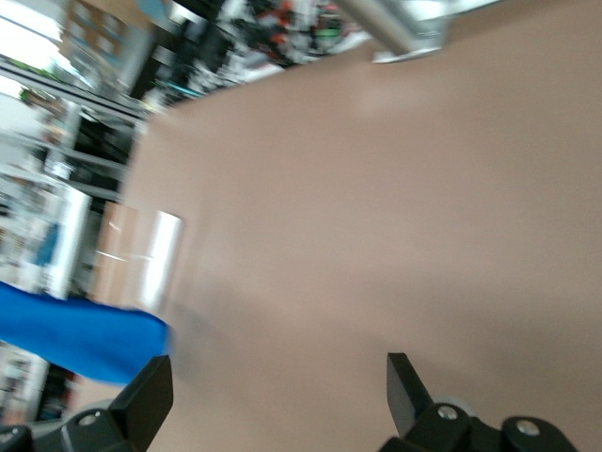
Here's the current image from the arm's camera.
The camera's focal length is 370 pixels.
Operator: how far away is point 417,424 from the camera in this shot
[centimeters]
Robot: 10.1
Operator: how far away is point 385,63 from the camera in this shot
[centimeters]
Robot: 44.3
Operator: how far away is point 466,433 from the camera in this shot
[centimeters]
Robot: 9.6
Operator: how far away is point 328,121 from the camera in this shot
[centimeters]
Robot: 50.2
